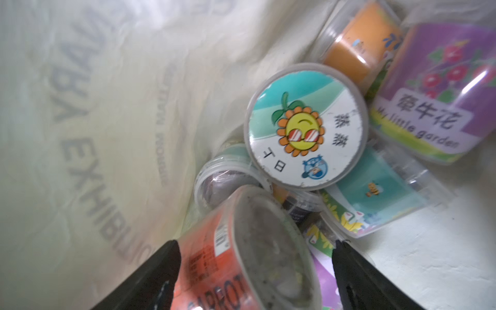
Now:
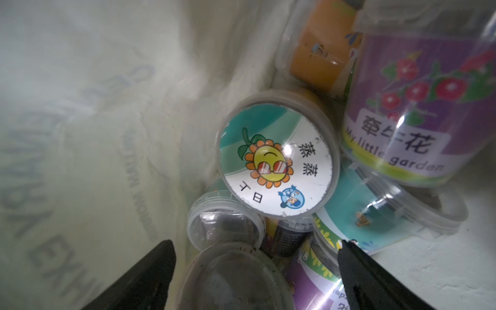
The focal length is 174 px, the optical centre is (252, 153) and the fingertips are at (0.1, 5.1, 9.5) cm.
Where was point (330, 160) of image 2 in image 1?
[360, 132]
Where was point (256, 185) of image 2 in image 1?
[282, 153]
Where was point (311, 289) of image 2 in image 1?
[319, 270]
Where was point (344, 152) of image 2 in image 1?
[371, 129]
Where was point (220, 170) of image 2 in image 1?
[246, 134]
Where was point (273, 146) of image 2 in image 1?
[310, 113]
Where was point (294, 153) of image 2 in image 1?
[329, 122]
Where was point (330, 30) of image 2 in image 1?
[372, 31]
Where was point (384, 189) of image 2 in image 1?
[403, 161]
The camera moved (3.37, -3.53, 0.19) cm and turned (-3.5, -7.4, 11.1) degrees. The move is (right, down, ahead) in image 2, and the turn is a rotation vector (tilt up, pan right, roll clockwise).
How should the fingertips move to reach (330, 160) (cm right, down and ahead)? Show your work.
Same point in image 1: (360, 132)
Lens distortion: small
Corrected for the turn = (360, 132) rotated by (3.5, 7.4, -11.1) degrees = (388, 94)
Shift in y = 94 - 160 = -66 px
Pixels from centre = 94 - 153 = -59 px
Depth = (focal length * move down - pixels from centre * move ahead) / shift = (174 * (-3.53) - (-59) * 0.19) / (-66) = (-614.22 - (-11.21)) / (-66) = -603.01 / (-66) = 9.1 cm
Right of the camera = (x - centre x) * depth / focal length = (330 - 252) * 9.1 / 174 = 4.1 cm
Down from the camera = (y - centre y) * depth / focal length = (160 - 153) * 9.1 / 174 = 0.4 cm
From the fingertips = (right, down, depth) - fingertips = (4.1, 0.4, 9.1) - (0.1, 5.1, 9.5) = (4.0, -4.7, -0.4) cm
Between the fingers? no
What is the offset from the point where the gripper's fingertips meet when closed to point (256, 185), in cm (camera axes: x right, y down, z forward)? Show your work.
Same point in image 1: (282, 153)
Lens distortion: small
Corrected for the turn = (282, 153) rotated by (3.5, 7.4, -11.1) degrees = (304, 134)
Shift in y = 134 - 185 = -51 px
Pixels from centre = 134 - 153 = -19 px
Depth = (focal length * move down - pixels from centre * move ahead) / shift = (174 * (-3.53) - (-19) * 0.19) / (-51) = (-614.22 - (-3.61)) / (-51) = -610.61 / (-51) = 12.0 cm
Right of the camera = (x - centre x) * depth / focal length = (256 - 252) * 12.0 / 174 = 0.3 cm
Down from the camera = (y - centre y) * depth / focal length = (185 - 153) * 12.0 / 174 = 2.2 cm
From the fingertips = (right, down, depth) - fingertips = (0.3, 2.2, 12.0) - (0.1, 5.1, 9.5) = (0.2, -2.9, 2.5) cm
Between the fingers? no
